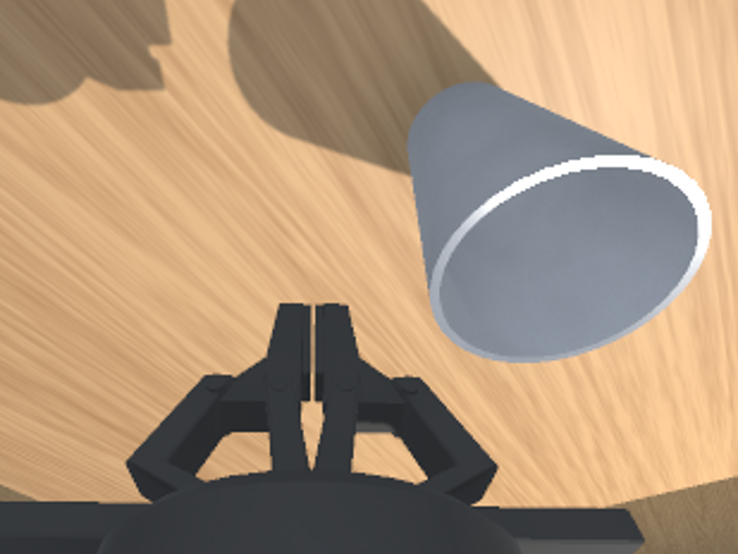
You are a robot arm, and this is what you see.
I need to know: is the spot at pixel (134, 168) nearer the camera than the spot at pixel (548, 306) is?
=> No.
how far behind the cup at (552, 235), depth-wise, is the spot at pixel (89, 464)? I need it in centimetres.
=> Roughly 19.5 cm farther from the camera.
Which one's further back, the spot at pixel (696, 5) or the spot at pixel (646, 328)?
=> The more distant is the spot at pixel (646, 328).
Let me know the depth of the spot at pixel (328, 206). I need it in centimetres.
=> That's 23.8 cm.
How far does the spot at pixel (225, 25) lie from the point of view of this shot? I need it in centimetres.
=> Close to 17.5 cm.
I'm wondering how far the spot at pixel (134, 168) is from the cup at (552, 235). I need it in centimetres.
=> Straight line: 20.3 cm.
